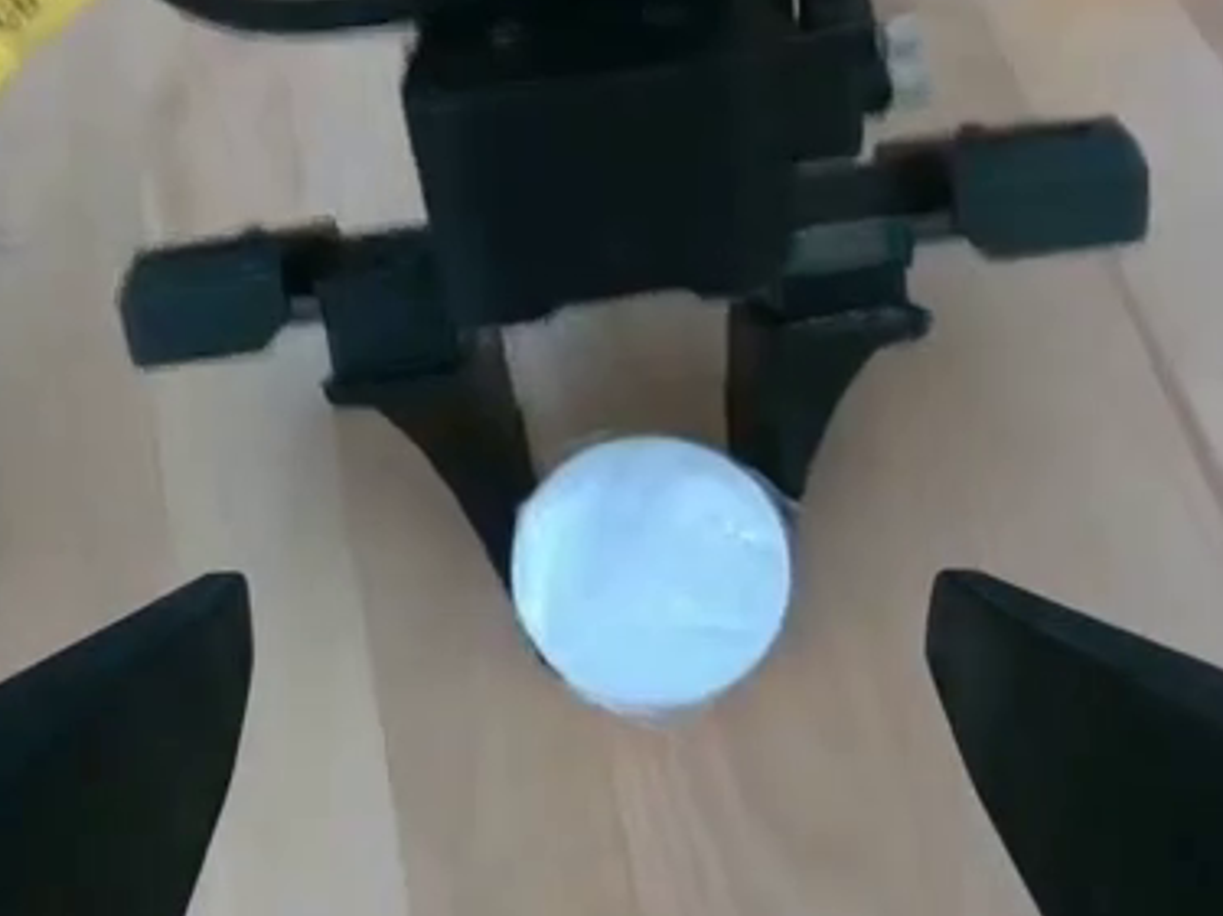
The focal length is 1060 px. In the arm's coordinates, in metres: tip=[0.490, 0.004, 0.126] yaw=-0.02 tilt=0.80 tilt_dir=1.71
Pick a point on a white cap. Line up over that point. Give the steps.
White cap: pixel (653, 568)
Going straight down, the gripper lands at: (651, 780)
Gap right in the picture ≈ 0.005 m
Gap up in the picture ≈ 0.025 m
Picture right, in the arm's axes = (cos(yaw), sin(yaw)) = (cos(-0.02), sin(-0.02)) = (1.000, -0.020)
Picture up, in the arm's axes = (-sin(yaw), cos(yaw)) = (0.020, 1.000)
Move = gap right × picture right + gap up × picture up = 0.005 × (1.000, -0.020) + 0.025 × (0.020, 1.000) = (0.005, 0.025) m
New position = tip + move = (0.490, 0.004) + (0.005, 0.025) = (0.495, 0.029) m
Distance to move = √(0.005² + 0.025²) = 0.025 m
Lined up already (within 0.02 m)? 0.025 ≥ 0.02, so no
